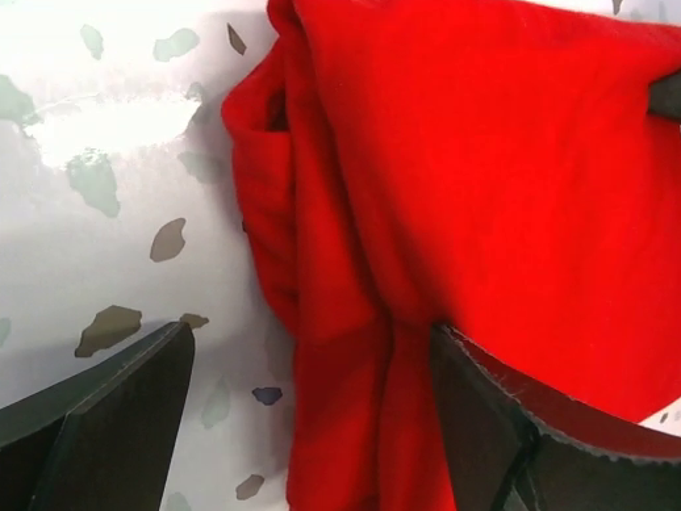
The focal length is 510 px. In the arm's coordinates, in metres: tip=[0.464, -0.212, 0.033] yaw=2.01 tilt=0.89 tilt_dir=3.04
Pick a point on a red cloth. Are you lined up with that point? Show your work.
Red cloth: at (477, 176)
Where the gripper would land if it went straight down: (307, 331)
Offset right in the picture ~ 0.067 m
Offset up in the picture ~ 0.046 m
Picture right, in the arm's axes = (cos(yaw), sin(yaw)) = (cos(2.01), sin(2.01)) = (-0.425, 0.905)
Picture up, in the arm's axes = (-sin(yaw), cos(yaw)) = (-0.905, -0.425)
Move = offset right * picture right + offset up * picture up = 0.067 * (-0.425, 0.905) + 0.046 * (-0.905, -0.425) = (-0.070, 0.041) m
Target = tip + move = (0.464, -0.212) + (-0.070, 0.041) = (0.394, -0.171) m
Length of the move = sqrt((-0.070)**2 + 0.041**2) = 0.081 m
Lined up (within 0.02 m)? 0.081 >= 0.02, so no
